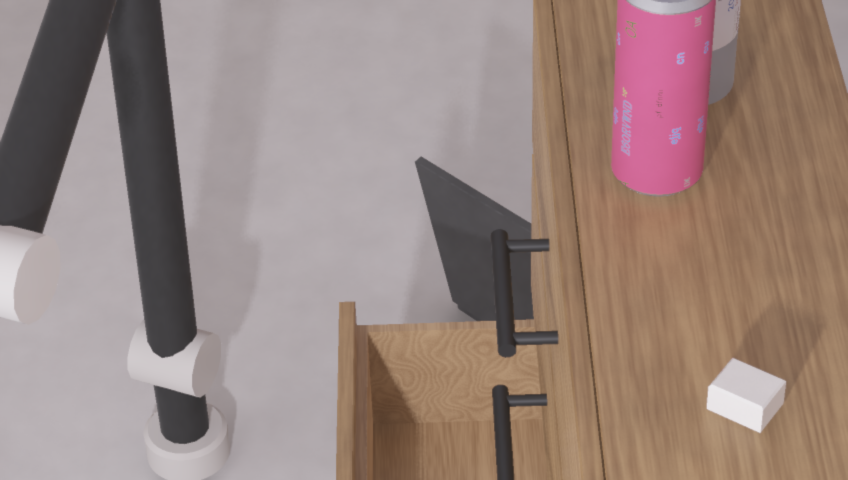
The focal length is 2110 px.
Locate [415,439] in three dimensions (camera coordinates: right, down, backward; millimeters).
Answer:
(-7, 153, -1620)

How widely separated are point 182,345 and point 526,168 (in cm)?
51.3

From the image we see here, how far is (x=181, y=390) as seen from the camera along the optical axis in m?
1.719

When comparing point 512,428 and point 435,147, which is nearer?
point 512,428

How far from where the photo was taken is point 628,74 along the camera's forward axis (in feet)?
3.808

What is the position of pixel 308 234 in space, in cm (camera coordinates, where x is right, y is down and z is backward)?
(-11.1, -0.5, -202.6)

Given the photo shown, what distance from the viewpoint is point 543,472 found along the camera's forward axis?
159.0cm

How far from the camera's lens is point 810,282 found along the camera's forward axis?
115.2cm

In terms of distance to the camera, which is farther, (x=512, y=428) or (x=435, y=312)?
(x=435, y=312)

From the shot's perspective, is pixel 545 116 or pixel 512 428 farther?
pixel 512 428

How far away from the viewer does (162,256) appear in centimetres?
164.2

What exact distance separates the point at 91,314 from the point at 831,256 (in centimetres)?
94.8

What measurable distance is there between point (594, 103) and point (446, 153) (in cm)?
84.0

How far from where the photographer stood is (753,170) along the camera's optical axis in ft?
4.022

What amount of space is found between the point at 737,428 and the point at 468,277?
32.03 inches

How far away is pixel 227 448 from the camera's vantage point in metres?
1.797

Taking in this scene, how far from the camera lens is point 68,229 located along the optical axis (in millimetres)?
2042

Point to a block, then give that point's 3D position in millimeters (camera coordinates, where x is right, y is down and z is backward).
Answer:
[746,395], at (162, 78, -1063)
